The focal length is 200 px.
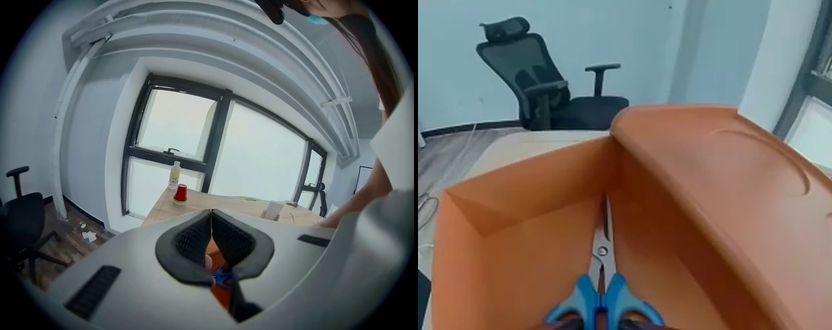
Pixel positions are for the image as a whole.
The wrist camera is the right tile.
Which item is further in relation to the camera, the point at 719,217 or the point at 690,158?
the point at 690,158

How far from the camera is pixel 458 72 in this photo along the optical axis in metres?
1.602

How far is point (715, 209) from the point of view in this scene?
95 millimetres

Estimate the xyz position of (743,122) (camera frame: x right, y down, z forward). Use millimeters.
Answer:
(113, -45, 187)

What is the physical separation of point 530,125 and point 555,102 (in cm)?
22.8

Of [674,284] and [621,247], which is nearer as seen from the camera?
[674,284]

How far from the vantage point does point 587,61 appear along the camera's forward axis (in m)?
1.681

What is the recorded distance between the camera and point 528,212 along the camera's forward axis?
0.140 meters

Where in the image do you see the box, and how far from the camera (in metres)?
(504, 237), 0.129 metres

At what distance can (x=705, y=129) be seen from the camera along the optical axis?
163mm

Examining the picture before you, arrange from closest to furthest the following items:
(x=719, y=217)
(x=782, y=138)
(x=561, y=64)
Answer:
(x=719, y=217), (x=782, y=138), (x=561, y=64)

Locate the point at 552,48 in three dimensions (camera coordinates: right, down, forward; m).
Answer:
(-0.567, -0.995, 1.595)

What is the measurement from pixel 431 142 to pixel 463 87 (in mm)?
741

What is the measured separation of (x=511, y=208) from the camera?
131 mm

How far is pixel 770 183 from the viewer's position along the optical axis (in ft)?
0.391

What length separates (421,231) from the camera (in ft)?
2.950

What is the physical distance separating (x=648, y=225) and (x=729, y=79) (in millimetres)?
1069

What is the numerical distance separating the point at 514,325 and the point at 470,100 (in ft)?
7.810
